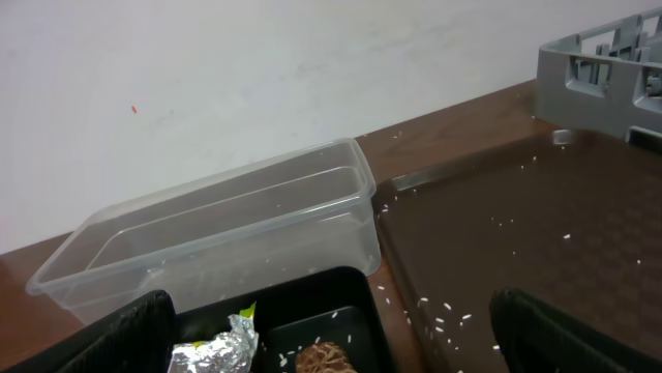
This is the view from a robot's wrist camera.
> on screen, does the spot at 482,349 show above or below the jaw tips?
Below.
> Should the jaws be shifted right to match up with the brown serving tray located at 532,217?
Yes.
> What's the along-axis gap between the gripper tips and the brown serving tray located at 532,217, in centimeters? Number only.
21.6
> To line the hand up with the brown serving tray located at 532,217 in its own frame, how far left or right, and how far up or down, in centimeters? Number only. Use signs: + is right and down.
19.9, 10.2
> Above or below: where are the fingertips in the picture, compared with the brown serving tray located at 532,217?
Below.
